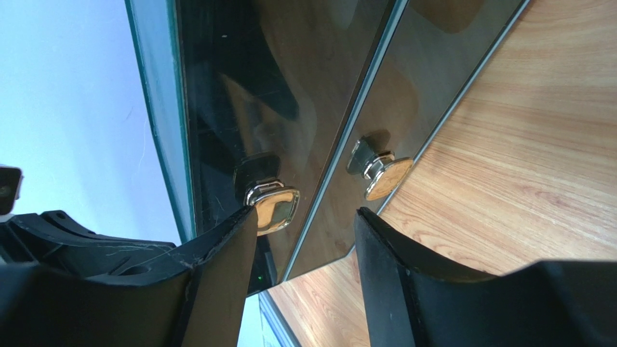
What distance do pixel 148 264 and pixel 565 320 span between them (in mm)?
78

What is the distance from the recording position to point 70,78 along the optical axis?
1.499ft

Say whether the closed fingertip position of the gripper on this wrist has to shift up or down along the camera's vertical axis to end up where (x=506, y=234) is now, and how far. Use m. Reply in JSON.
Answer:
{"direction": "down", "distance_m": 0.019}

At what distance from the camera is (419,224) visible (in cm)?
24.2

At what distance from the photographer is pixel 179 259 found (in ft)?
0.26

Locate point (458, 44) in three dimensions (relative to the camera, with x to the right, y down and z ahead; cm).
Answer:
(7.1, -6.0, 14.3)

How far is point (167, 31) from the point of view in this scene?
8.5 centimetres

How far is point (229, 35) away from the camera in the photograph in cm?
9.1

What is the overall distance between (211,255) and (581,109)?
0.545ft

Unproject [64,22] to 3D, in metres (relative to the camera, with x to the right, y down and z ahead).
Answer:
(-0.332, -0.208, 0.426)

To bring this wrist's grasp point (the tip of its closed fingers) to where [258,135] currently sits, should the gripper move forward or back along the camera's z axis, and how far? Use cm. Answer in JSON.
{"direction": "back", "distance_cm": 2.2}

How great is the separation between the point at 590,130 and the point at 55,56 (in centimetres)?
58.7

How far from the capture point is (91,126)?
49.7cm

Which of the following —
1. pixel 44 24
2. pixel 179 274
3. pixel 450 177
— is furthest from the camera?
pixel 44 24

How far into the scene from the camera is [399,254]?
83mm

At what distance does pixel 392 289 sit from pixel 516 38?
14.9cm

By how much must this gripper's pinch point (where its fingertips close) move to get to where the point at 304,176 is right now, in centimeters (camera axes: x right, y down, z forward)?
(0.1, -1.5, 1.9)

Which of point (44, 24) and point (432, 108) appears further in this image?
point (44, 24)

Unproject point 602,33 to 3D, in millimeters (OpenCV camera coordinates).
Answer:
(122, -57, 126)

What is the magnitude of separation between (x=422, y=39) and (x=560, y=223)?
0.12 metres

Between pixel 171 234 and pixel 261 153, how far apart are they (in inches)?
23.06

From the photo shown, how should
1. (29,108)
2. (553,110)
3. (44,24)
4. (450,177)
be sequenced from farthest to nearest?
(29,108) > (44,24) > (450,177) > (553,110)

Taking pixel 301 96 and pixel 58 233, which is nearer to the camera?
pixel 301 96

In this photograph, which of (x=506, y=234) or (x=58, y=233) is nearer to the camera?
(x=506, y=234)

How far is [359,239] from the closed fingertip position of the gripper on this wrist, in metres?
0.04

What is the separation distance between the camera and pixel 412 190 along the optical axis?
240mm

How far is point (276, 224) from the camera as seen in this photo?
17.3 centimetres
